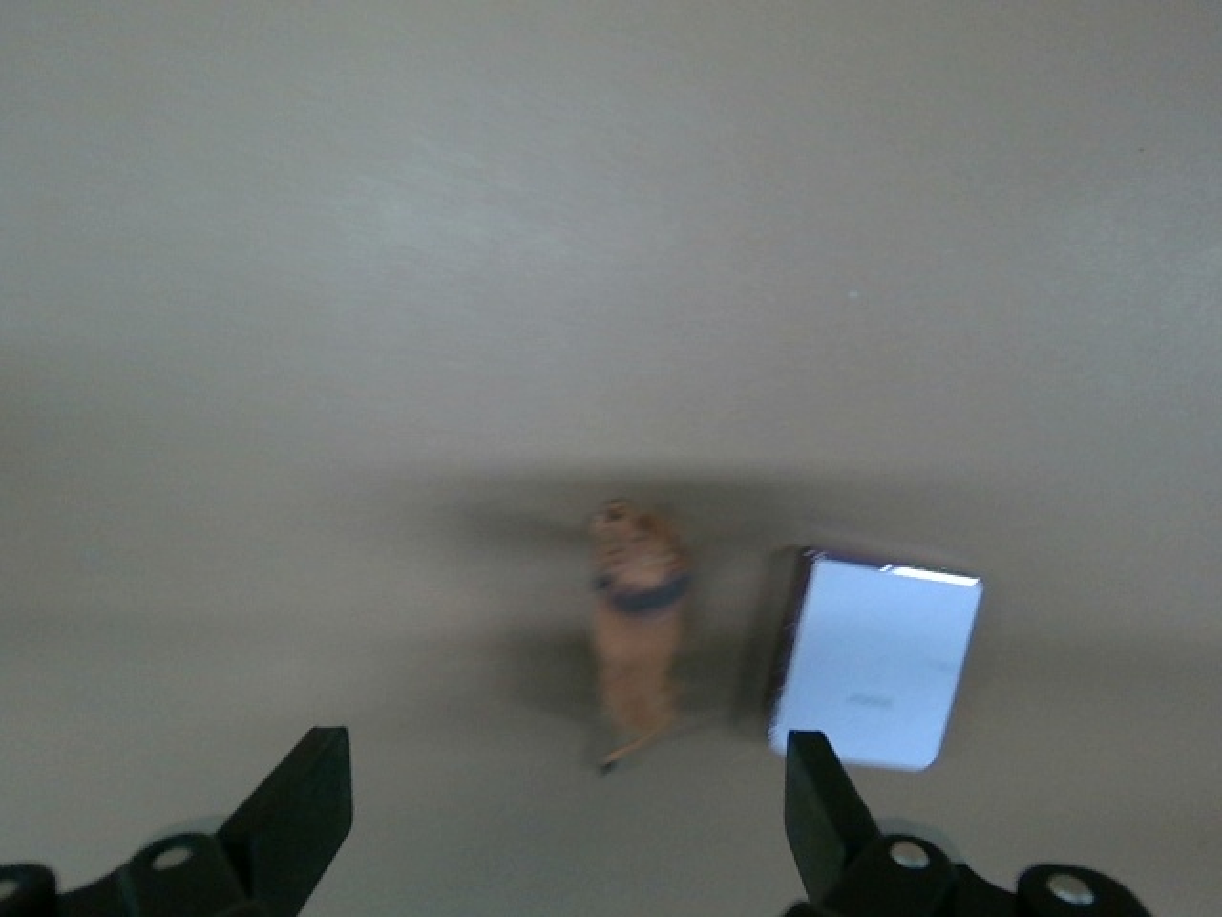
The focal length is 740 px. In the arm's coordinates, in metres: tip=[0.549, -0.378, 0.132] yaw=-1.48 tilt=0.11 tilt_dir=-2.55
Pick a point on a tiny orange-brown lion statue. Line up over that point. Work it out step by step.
Tiny orange-brown lion statue: pixel (642, 572)
Going straight down, the gripper lands at: (573, 556)
Error right in the image ≈ 0.023 m
Error up in the image ≈ 0.013 m (measured in the arm's xy plane; from this camera angle, the point appears below the landing spot)
Image right, in the arm's axes = (cos(yaw), sin(yaw)) = (cos(-1.48), sin(-1.48)) = (0.091, -0.996)
Image up, in the arm's axes = (-sin(yaw), cos(yaw)) = (0.996, 0.091)
Move = error right · image right + error up · image up = 0.023 · (0.091, -0.996) + 0.013 · (0.996, 0.091) = (0.015, -0.022) m
Goal = tip + move = (0.549, -0.378) + (0.015, -0.022) = (0.564, -0.400) m
Length of the move = √(0.015² + (-0.022)²) = 0.027 m
Lined up before the move (within 0.02 m)? 0.027 ≥ 0.02, so no
